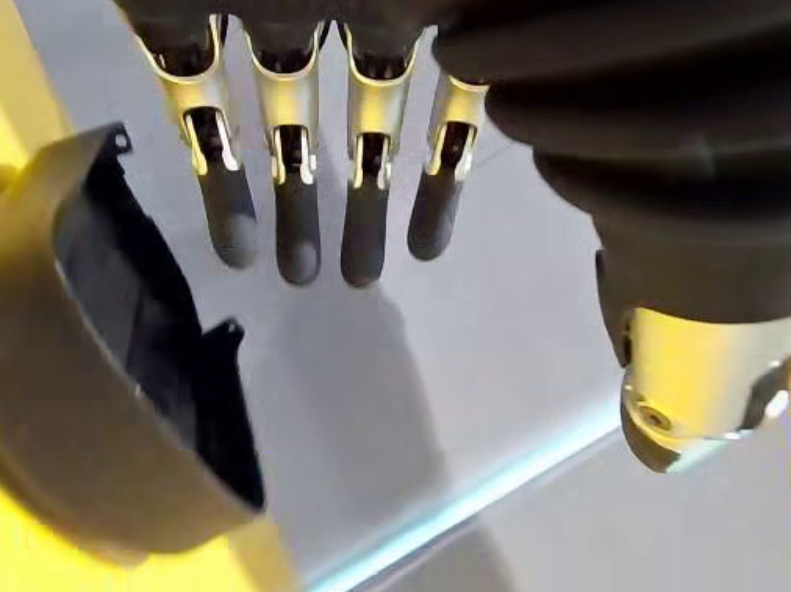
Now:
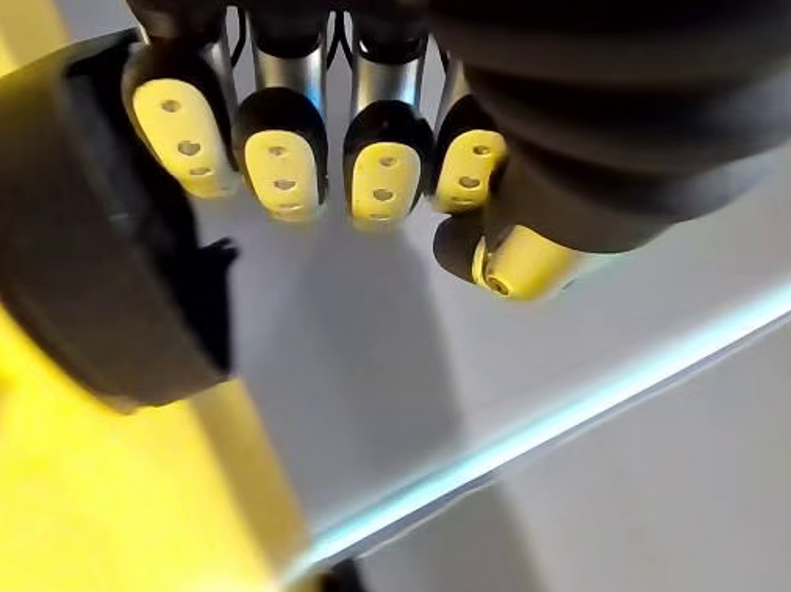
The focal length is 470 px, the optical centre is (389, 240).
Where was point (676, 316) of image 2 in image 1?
hidden
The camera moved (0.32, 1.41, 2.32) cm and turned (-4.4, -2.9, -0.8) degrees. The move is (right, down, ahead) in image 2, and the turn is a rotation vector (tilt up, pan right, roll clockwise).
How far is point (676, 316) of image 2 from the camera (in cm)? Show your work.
Match in image 1: hidden, so can't triangulate
Estimated depth ≈ 90.9 cm
